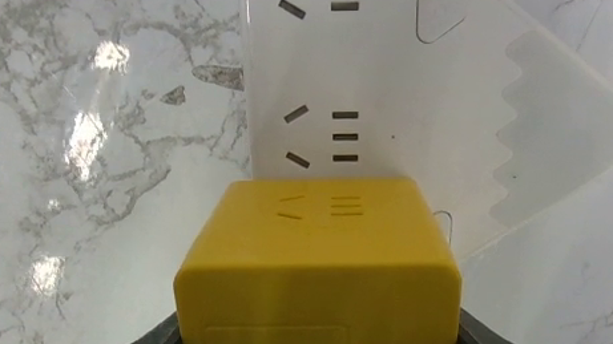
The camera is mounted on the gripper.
### How much do the fingers need to go left or right to get in line with the white socket strip?
The lateral shift required before the jaws line up with the white socket strip is 20 millimetres right.

### I need to know whether the yellow block seen at <318, 287> is less than 22 millimetres from the hand's fingertips.
no

### How far to go forward till I'm level with the white socket strip?
Projected onto the approach axis, the distance from the fingertips to the white socket strip comes to 52 millimetres.

